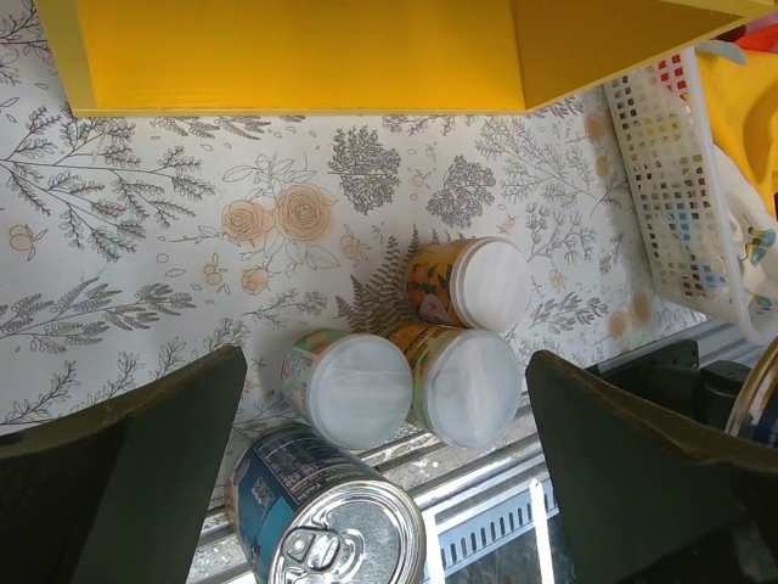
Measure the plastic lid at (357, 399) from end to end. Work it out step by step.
Actual size ≈ 6.6 cm
Edges: (339, 446), (382, 338)
Size in the image = √((382 - 339)² + (446 - 338)²) = 116 px
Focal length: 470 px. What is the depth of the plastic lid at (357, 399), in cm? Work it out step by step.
Distance = focal length × actual size / size in the image = 470 × 6.6 / 116 = 26.7 cm
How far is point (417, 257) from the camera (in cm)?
36.1
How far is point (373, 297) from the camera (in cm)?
35.6
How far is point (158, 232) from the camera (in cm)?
28.4
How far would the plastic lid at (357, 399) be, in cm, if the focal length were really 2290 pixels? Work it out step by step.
Distance = focal length × actual size / size in the image = 2290 × 6.6 / 116 = 130.3 cm
